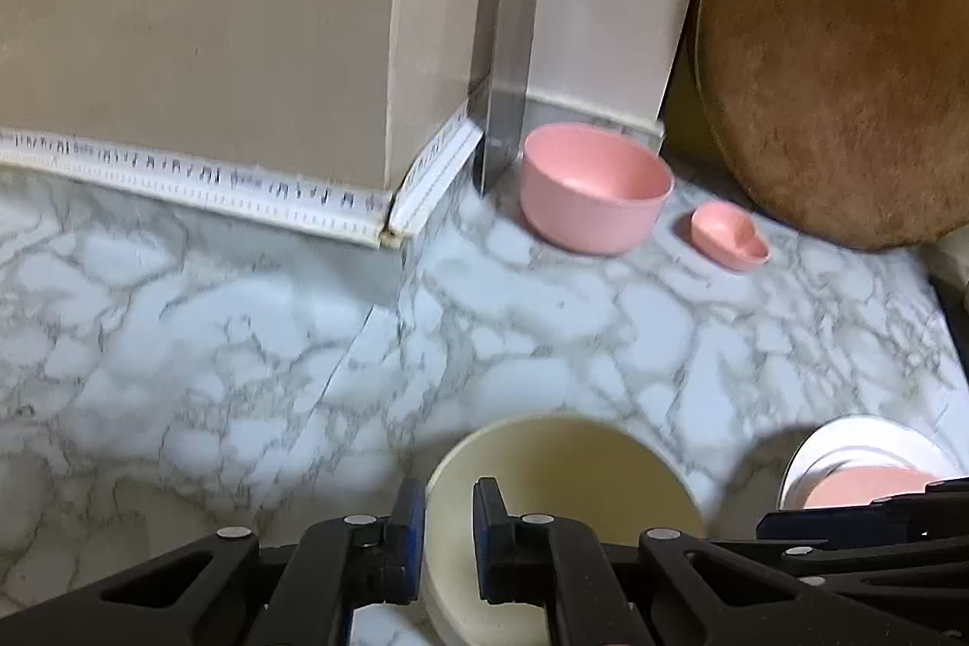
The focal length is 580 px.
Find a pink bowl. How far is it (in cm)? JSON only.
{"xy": [581, 214], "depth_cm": 37.1}
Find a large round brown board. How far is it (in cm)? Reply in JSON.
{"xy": [876, 54], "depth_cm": 32.4}
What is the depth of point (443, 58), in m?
0.314
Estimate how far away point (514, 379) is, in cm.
32.5
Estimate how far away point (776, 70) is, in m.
0.369
